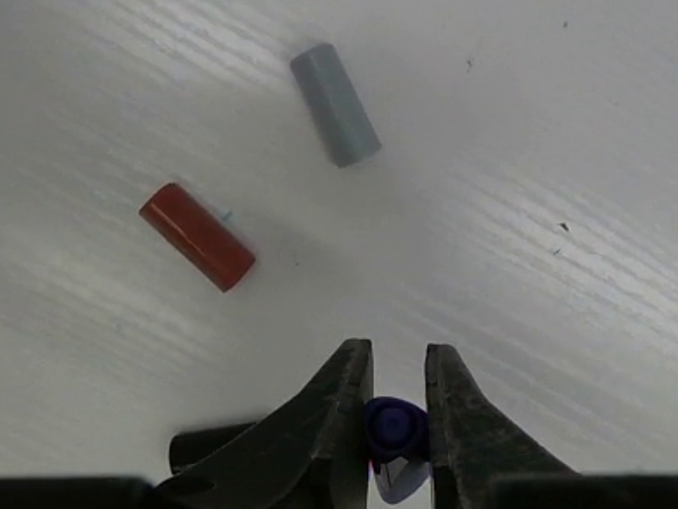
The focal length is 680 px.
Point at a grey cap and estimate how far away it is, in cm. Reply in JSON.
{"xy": [346, 132], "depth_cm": 17.3}
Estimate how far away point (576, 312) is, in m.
0.20
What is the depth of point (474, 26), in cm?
17.9
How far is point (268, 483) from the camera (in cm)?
7.4
